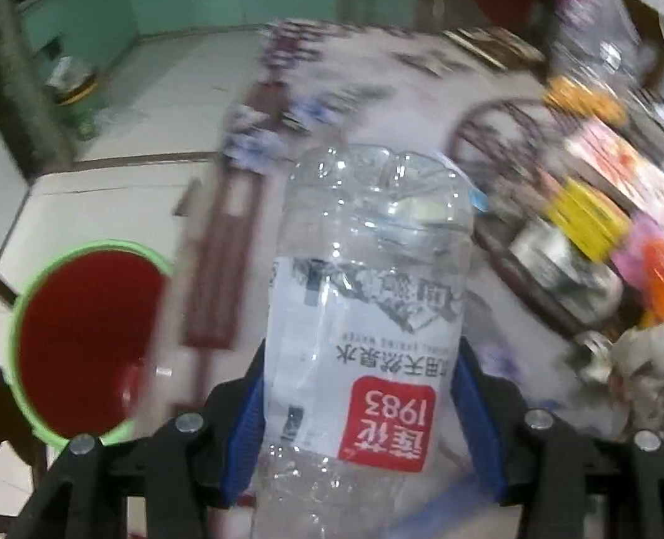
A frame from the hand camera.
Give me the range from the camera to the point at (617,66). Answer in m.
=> 0.412
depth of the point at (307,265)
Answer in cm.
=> 9.7
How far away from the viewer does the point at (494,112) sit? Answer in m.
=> 0.448
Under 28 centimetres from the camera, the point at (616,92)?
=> No.
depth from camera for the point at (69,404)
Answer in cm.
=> 39.6
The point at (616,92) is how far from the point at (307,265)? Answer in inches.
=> 24.4
